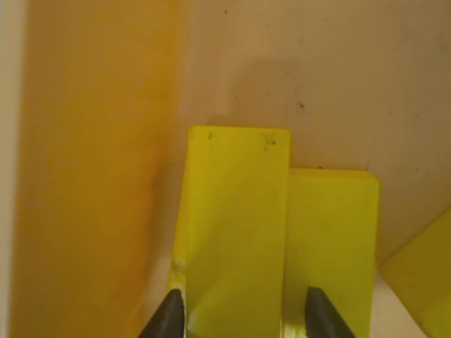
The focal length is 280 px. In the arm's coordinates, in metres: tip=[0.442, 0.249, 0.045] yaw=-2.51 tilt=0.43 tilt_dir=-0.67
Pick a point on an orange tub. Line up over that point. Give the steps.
Orange tub: at (422, 20)
Spot straight below the gripper: (247, 300)
Error right in the picture ≈ 0.060 m
Error up in the picture ≈ 0.090 m
Picture right, in the arm's axes = (cos(yaw), sin(yaw)) = (cos(-2.51), sin(-2.51)) = (-0.807, -0.590)
Picture up, in the arm's axes = (-sin(yaw), cos(yaw)) = (0.590, -0.807)
Move = error right × picture right + error up × picture up = 0.060 × (-0.807, -0.590) + 0.090 × (0.590, -0.807) = (0.005, -0.108) m
New position = tip + move = (0.442, 0.249) + (0.005, -0.108) = (0.447, 0.141) m
Length of the move = √(0.005² + (-0.108)²) = 0.108 m
Lined up before the move (within 0.02 m)? 0.108 ≥ 0.02, so no
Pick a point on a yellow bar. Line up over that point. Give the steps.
Yellow bar: at (238, 159)
Spot straight below the gripper: (247, 300)
Error right in the picture ≈ -0.001 m
Error up in the picture ≈ 0.046 m
Picture right, in the arm's axes = (cos(yaw), sin(yaw)) = (cos(-2.51), sin(-2.51)) = (-0.807, -0.590)
Picture up, in the arm's axes = (-sin(yaw), cos(yaw)) = (0.590, -0.807)
Move = error right × picture right + error up × picture up = -0.001 × (-0.807, -0.590) + 0.046 × (0.590, -0.807) = (0.028, -0.037) m
New position = tip + move = (0.442, 0.249) + (0.028, -0.037) = (0.470, 0.212) m
Length of the move = √(0.028² + (-0.037)²) = 0.046 m
Lined up before the move (within 0.02 m)? 0.046 ≥ 0.02, so no
